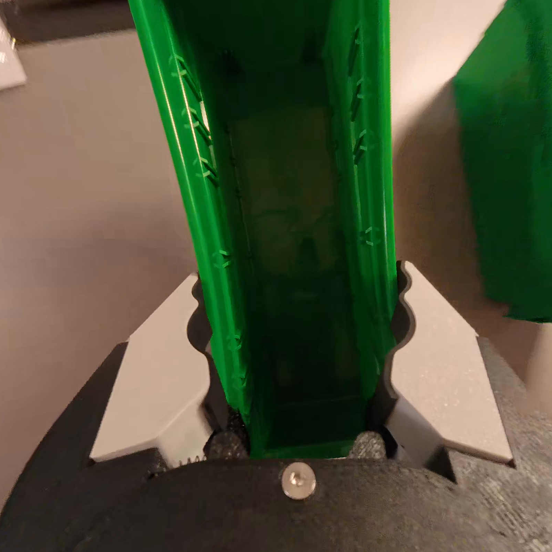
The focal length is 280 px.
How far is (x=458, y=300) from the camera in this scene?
319mm

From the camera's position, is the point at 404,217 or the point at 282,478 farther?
the point at 404,217

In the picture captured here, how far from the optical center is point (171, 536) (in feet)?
0.140

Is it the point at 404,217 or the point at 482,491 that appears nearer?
the point at 482,491

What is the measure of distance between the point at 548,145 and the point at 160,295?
15.08 inches

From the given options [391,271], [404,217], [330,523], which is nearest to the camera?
[330,523]

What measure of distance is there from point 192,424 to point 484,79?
0.389 meters

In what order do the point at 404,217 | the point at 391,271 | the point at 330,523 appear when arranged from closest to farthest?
the point at 330,523 → the point at 391,271 → the point at 404,217

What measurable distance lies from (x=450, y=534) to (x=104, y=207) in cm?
35.9

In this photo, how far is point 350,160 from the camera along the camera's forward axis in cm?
16.6

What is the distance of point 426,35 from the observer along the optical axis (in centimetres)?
32.4

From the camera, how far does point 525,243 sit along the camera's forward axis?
24.8cm

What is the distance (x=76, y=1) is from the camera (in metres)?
0.317

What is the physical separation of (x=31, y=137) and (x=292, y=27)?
288 millimetres

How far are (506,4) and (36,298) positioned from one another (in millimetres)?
521

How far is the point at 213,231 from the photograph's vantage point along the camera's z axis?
0.484 ft

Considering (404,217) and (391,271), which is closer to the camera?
(391,271)

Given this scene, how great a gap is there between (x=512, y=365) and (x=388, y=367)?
37.2cm

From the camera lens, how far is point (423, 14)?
1.063 feet

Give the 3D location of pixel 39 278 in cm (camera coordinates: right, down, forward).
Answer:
(-24.1, 0.5, 31.0)

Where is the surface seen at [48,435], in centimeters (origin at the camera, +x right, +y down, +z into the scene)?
(-5.0, 3.6, 6.4)

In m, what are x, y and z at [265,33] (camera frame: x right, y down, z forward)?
(-0.005, -0.148, 0.183)

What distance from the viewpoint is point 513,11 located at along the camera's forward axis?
0.235 metres
